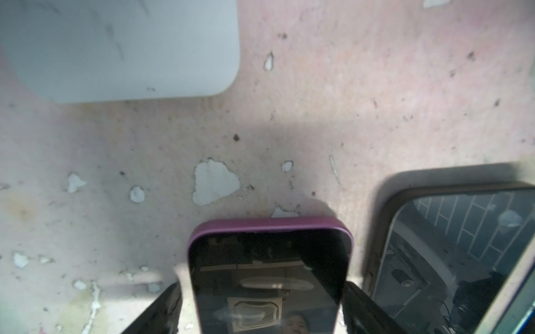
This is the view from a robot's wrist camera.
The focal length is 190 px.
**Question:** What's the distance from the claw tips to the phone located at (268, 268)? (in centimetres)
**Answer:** 2.0 centimetres.

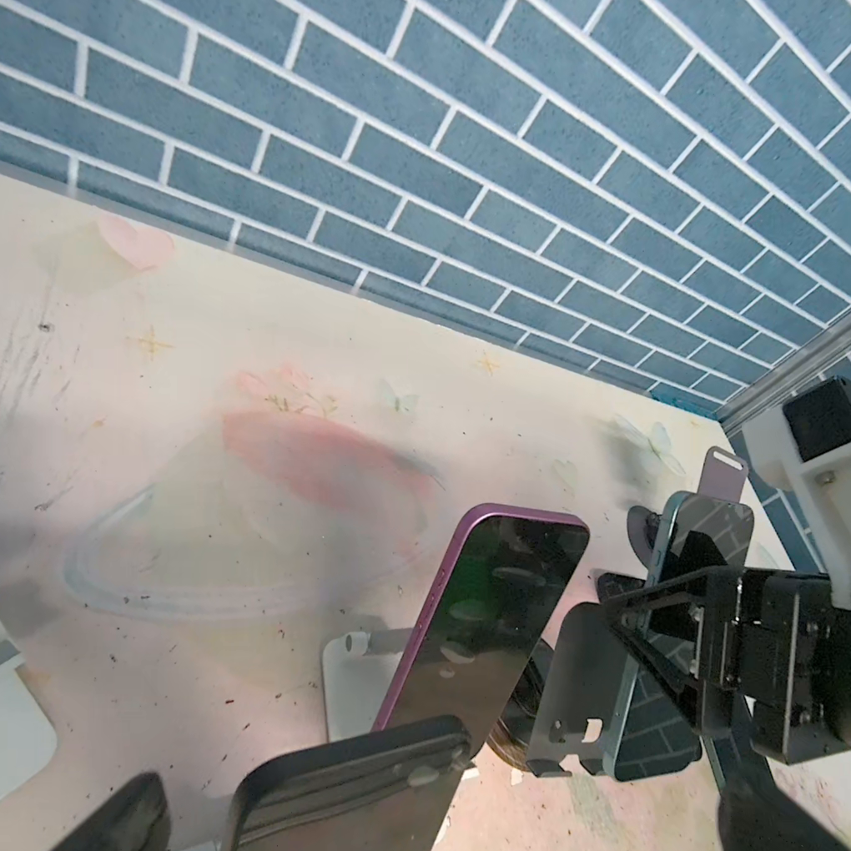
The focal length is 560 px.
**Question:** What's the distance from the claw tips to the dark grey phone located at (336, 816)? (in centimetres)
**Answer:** 7.6 centimetres.

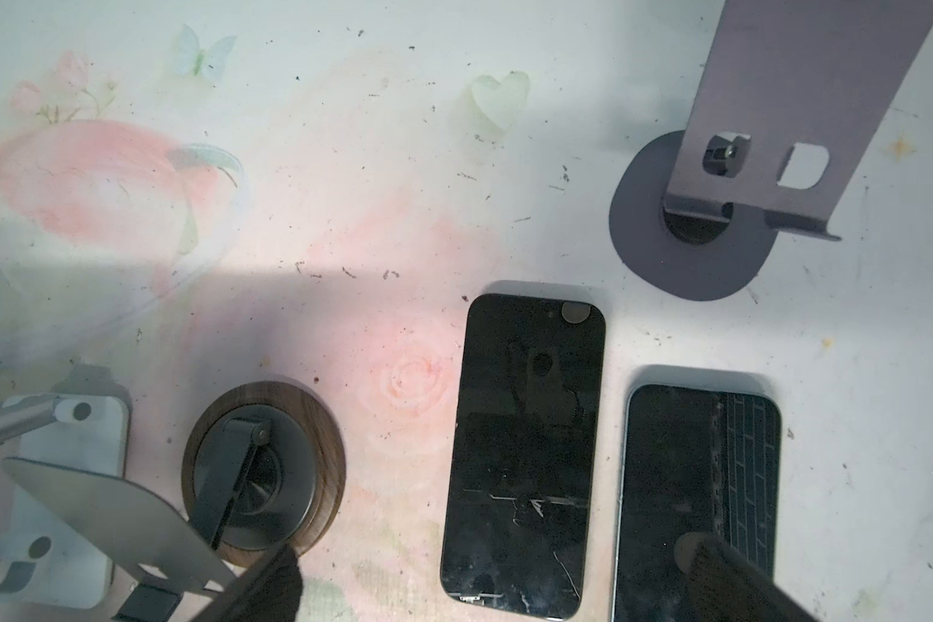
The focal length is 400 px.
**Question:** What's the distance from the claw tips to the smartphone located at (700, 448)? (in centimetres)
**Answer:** 14.8 centimetres.

